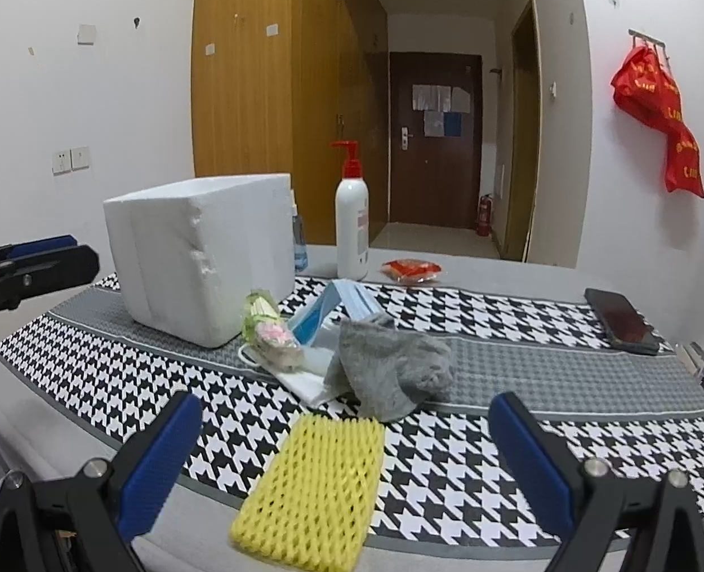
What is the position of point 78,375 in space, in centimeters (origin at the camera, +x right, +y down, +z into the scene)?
(-29.5, 9.5, 27.6)

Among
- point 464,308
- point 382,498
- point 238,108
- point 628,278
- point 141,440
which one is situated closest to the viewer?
point 141,440

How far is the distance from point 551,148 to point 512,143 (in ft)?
3.426

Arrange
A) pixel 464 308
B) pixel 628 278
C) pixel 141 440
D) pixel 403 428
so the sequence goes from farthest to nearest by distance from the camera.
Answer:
pixel 628 278, pixel 464 308, pixel 403 428, pixel 141 440

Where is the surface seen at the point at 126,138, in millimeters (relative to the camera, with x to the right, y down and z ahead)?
(-954, -637, 1139)

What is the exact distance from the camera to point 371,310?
0.317m

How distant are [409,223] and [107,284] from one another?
12.267ft

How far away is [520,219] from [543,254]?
1.050 m

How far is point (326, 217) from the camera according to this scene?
200.0cm

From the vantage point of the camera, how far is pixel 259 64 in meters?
1.322

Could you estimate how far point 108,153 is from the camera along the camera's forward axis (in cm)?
106.3

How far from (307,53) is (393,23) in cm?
257.3

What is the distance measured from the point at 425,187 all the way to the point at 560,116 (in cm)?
246.2

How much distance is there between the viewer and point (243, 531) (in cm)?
14.1

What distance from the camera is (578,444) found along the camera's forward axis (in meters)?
0.204

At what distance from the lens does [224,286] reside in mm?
329

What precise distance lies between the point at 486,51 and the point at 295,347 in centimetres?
406.1

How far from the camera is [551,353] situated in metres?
0.320

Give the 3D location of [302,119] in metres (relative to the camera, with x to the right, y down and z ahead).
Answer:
(-0.232, -0.801, 1.507)

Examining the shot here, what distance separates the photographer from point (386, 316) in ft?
0.916

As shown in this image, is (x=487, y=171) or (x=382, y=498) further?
(x=487, y=171)

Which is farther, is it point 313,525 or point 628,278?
point 628,278

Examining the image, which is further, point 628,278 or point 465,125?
point 465,125
